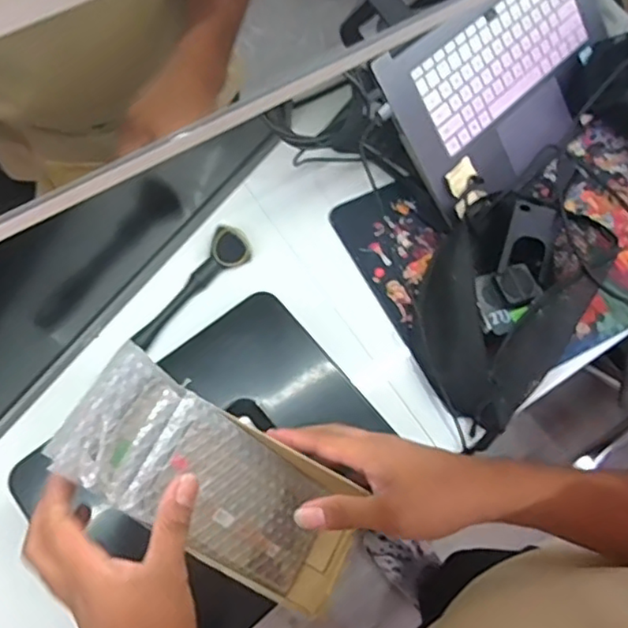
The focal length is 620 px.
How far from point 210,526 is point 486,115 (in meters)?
0.555

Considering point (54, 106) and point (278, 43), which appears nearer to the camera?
point (54, 106)

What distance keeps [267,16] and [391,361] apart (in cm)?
140.3

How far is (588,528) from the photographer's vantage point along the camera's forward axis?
0.401 m

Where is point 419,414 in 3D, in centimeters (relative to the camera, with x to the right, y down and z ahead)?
(11.6, 11.0, 67.6)

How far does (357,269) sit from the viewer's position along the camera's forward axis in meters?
0.741

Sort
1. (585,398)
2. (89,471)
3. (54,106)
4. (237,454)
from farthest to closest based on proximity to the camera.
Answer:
(585,398), (54,106), (237,454), (89,471)

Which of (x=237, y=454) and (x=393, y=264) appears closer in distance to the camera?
(x=237, y=454)

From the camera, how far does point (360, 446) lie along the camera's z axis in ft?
1.513

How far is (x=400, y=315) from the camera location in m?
0.720

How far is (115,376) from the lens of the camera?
0.417m

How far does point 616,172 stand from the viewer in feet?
2.651

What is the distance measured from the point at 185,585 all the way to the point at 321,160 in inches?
21.53

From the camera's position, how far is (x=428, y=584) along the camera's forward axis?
127.1 cm

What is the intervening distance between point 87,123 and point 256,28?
126.4cm

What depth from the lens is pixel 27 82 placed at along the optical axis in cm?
54.2

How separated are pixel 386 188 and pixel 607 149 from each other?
303 millimetres

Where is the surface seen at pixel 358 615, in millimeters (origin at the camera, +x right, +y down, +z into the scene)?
(93, 629, 1285)

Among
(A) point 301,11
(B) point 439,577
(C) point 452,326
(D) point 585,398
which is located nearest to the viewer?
(C) point 452,326

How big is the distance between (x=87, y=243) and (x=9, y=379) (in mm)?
182

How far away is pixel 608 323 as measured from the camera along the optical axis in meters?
0.717

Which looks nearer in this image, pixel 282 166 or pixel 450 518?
pixel 450 518

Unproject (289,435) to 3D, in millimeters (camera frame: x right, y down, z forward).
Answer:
(-19, 96, 487)
